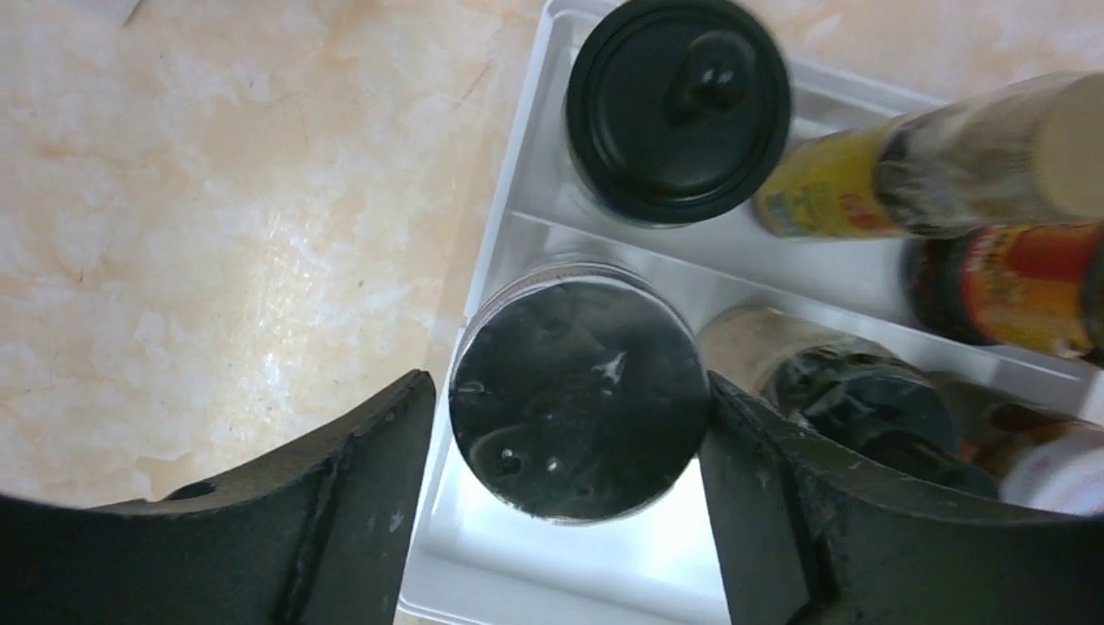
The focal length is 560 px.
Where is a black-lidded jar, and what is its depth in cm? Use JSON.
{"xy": [676, 104], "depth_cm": 12.9}
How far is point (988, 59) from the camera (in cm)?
25.4
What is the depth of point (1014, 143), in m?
0.114
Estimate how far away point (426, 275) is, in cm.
27.1
